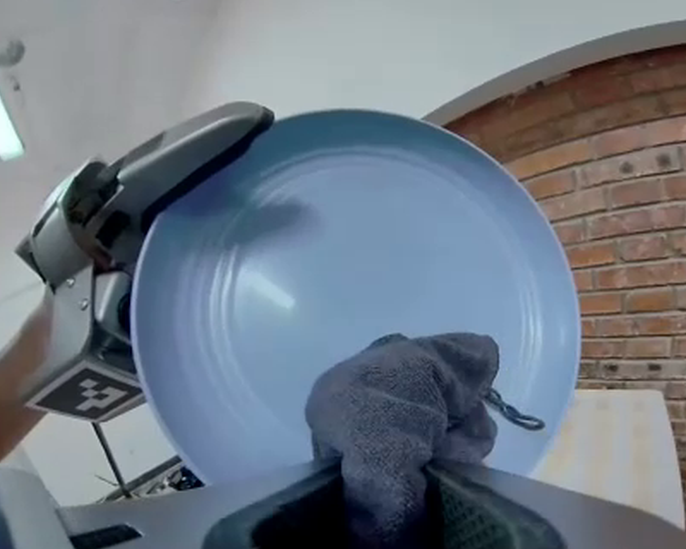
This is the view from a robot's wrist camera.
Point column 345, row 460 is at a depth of 8 centimeters.
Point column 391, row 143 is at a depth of 19 centimeters.
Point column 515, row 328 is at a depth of 16 centimeters.
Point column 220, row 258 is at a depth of 15 centimeters.
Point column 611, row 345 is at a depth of 44 centimeters.
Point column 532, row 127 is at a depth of 52 centimeters.
